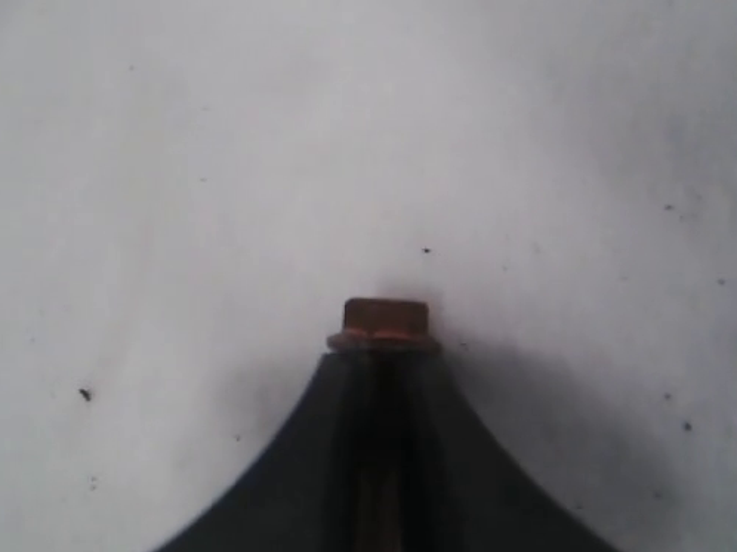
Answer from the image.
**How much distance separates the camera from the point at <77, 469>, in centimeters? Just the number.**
15.6

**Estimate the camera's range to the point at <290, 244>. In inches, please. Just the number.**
5.3

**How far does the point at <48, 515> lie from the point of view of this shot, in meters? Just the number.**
0.159

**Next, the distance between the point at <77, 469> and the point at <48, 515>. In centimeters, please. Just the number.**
1.3

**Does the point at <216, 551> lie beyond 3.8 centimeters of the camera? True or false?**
True

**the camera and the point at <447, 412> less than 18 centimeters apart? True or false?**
True

